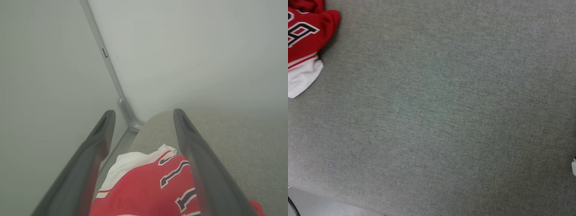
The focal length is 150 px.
The distance from the camera to the spot at pixel 210,164 is 0.063 meters.
The depth at the corner post seen at 110,66 is 0.609 meters.
Out of the spot at pixel 214,87 and the spot at pixel 37,126, the one further from the camera is the spot at pixel 214,87.
Of the spot at pixel 70,88 and the spot at pixel 37,38, the camera is closer to the spot at pixel 37,38.
The camera's distance to the spot at pixel 155,15 comes out to 0.417 meters.
